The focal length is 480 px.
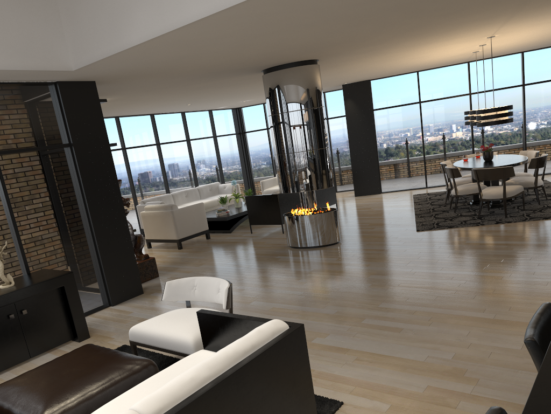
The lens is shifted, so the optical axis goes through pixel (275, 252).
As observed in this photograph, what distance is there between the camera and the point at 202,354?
2971 mm

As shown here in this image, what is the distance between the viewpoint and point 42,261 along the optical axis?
5.42m

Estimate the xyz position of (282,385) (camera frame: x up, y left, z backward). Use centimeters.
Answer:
(-68, -4, -244)

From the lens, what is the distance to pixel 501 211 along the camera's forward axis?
25.8 ft

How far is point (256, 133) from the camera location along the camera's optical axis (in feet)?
44.9

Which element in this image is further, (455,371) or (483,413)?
(455,371)

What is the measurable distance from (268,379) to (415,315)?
2.37 metres

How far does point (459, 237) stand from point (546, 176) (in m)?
5.54

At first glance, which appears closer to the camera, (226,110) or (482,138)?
(482,138)

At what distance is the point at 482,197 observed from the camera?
297 inches

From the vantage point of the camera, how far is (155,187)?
11.5 metres

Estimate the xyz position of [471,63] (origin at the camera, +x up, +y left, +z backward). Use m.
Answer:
(4.25, -4.42, -10.71)

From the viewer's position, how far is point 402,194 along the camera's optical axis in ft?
36.9

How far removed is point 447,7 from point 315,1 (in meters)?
1.79

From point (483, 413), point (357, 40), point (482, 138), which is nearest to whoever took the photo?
point (483, 413)

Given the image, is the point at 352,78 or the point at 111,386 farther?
the point at 352,78

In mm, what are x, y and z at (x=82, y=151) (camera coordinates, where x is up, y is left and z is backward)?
(1205, 2297, -5657)

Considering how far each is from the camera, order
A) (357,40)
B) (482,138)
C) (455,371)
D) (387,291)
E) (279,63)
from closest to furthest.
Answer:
(455,371) → (387,291) → (357,40) → (279,63) → (482,138)

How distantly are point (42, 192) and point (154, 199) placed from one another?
5.66 meters

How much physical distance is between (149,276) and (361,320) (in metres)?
3.75

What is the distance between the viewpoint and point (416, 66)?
32.4 feet

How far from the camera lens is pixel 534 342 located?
1589mm

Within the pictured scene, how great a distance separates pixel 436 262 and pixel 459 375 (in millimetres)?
2727
